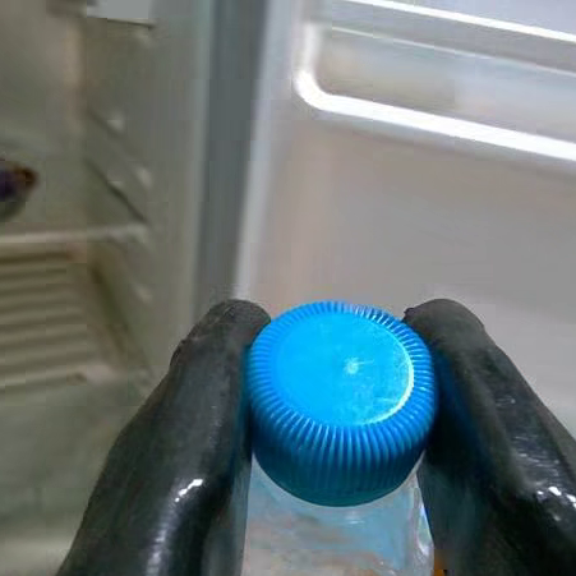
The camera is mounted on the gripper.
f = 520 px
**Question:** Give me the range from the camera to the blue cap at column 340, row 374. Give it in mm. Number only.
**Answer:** 77

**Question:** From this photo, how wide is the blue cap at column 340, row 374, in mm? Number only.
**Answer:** 27

